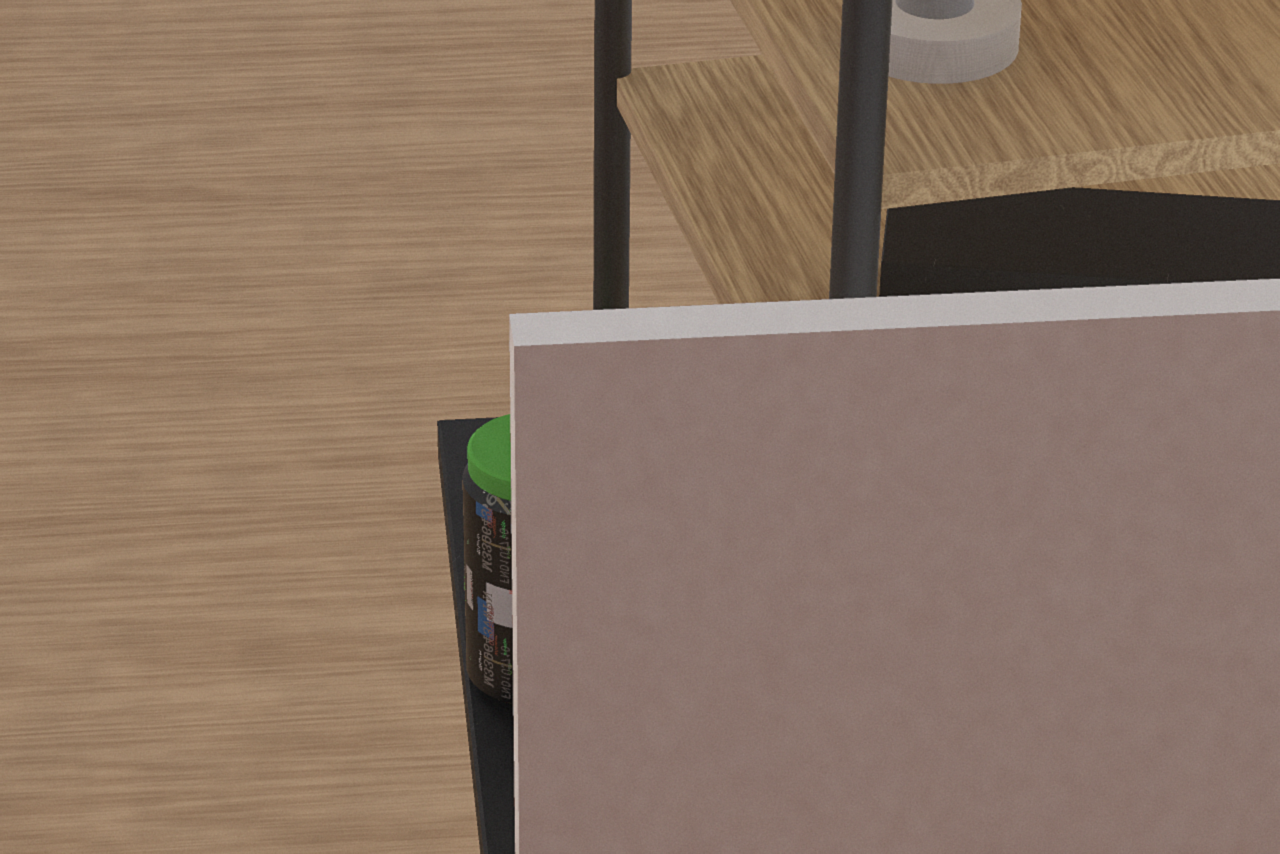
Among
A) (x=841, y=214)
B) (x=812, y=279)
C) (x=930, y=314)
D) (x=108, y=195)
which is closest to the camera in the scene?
(x=930, y=314)

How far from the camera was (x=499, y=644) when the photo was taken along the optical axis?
1.847m

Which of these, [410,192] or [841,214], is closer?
[841,214]

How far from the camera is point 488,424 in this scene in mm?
1833

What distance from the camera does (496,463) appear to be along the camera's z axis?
1803mm

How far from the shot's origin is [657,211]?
3.714 m

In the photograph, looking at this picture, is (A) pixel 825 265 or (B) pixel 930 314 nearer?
(B) pixel 930 314

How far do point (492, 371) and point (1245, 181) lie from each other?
1.814 m

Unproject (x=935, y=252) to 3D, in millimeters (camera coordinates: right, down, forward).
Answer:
(127, -75, 1539)

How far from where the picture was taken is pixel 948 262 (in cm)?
153.2

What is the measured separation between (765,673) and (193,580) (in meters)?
1.962

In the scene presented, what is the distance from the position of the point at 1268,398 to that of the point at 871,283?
22.6cm

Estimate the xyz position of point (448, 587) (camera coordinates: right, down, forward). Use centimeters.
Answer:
(-16.8, 14.1, 315.0)

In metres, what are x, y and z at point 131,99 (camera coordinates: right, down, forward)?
(-0.553, -0.356, 3.909)

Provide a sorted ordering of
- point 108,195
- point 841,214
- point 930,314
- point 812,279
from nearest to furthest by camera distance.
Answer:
point 930,314
point 841,214
point 812,279
point 108,195

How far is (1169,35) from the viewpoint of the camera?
147.3cm

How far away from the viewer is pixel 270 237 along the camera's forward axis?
12.009 feet

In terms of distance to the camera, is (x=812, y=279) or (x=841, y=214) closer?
(x=841, y=214)

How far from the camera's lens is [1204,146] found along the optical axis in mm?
1401

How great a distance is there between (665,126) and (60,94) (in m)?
2.292

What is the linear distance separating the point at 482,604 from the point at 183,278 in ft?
5.920

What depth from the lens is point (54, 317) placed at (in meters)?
3.525

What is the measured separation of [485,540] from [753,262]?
27.0 centimetres
